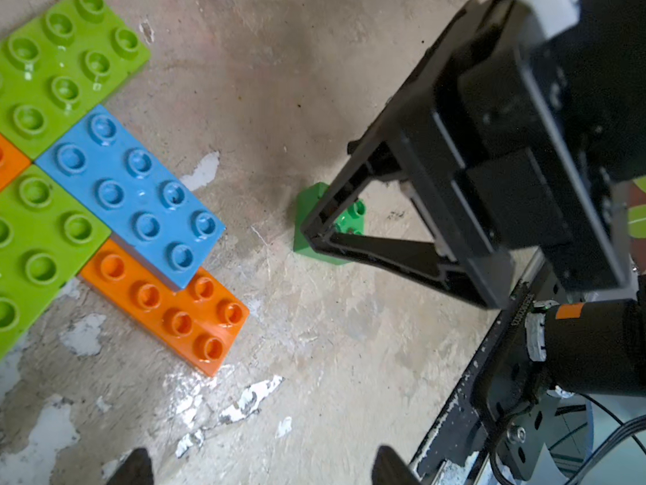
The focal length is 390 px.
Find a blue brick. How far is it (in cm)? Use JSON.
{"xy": [97, 162], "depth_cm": 13.7}
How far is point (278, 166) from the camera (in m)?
0.206
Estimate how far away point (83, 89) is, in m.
0.139
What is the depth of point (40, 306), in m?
0.119
